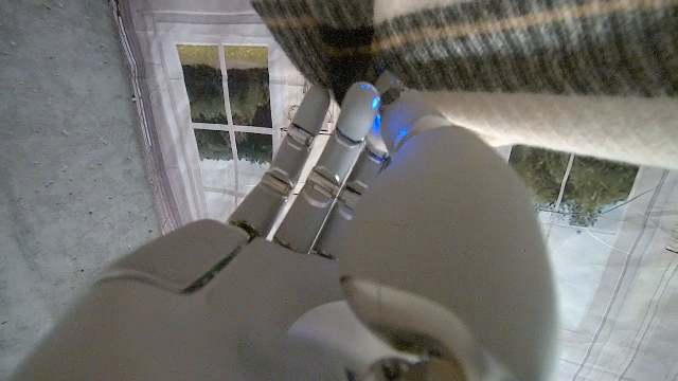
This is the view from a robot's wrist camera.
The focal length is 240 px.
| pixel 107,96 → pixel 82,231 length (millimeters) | 250 |
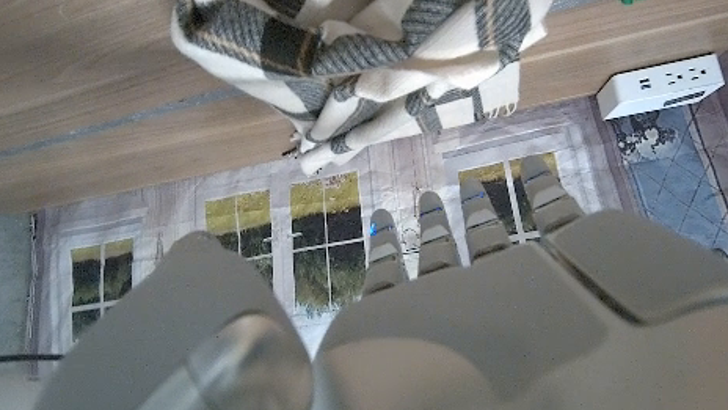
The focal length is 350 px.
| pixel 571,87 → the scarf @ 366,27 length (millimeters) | 428 |
